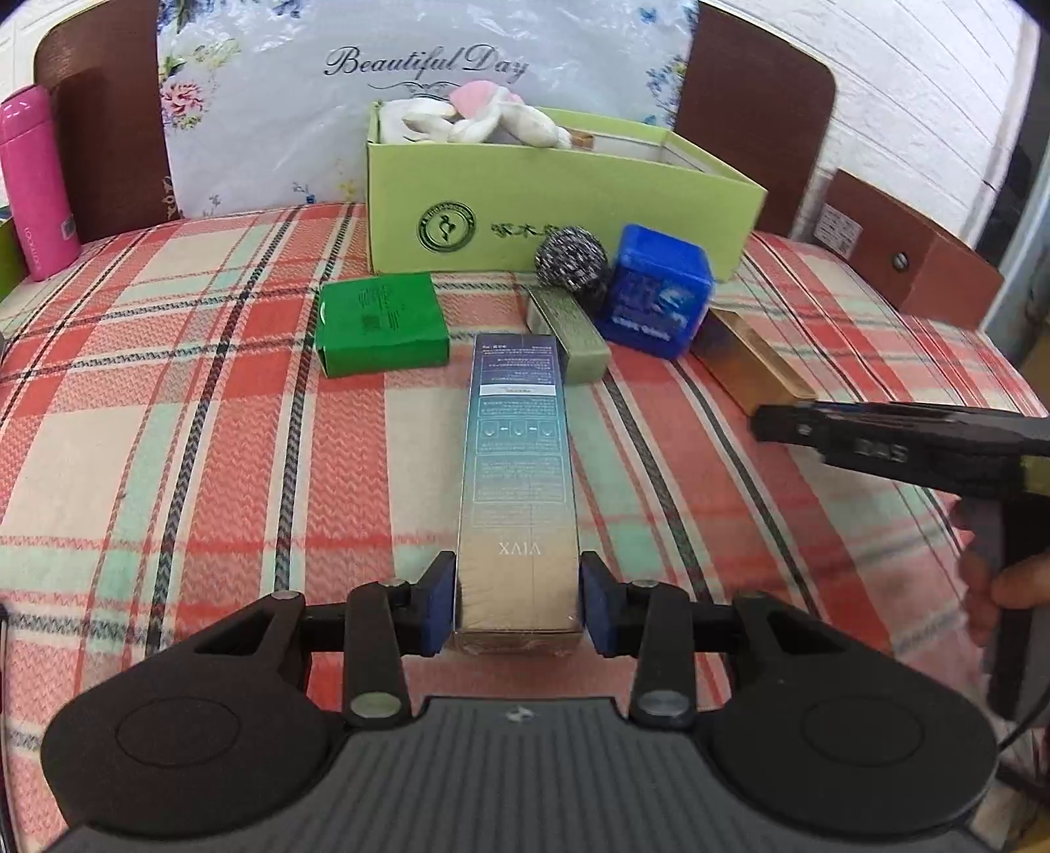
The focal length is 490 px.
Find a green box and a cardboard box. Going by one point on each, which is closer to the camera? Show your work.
Green box: pixel (446, 208), depth ≈ 26.1 cm
Cardboard box: pixel (519, 546), depth ≈ 14.3 cm
Comparison: 14.3 < 26.1
Closer: cardboard box
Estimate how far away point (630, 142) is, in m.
0.389
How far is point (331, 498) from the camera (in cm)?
18.0
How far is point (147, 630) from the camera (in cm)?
12.5
